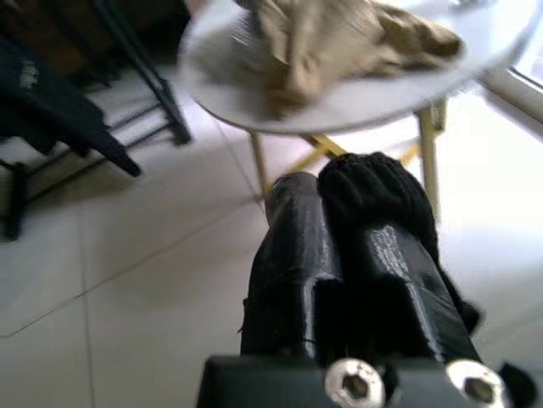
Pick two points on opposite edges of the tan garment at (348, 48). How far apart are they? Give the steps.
Physical size: about 22.9 cm
Opposite edges: (272, 57), (458, 37)
Size in pixels = sqrt((458 - 272)^2 + (57 - 37)^2) = 187 px
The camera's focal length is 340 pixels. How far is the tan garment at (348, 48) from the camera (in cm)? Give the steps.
Distance = focal length * physical size / size in pixels = 340 * 22.9 / 187 = 41.6 cm
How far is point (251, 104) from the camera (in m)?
0.491
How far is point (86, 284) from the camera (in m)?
1.018
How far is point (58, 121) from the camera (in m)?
0.951
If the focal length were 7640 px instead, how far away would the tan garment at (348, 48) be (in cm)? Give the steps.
Distance = focal length * physical size / size in pixels = 7640 * 22.9 / 187 = 935.6 cm
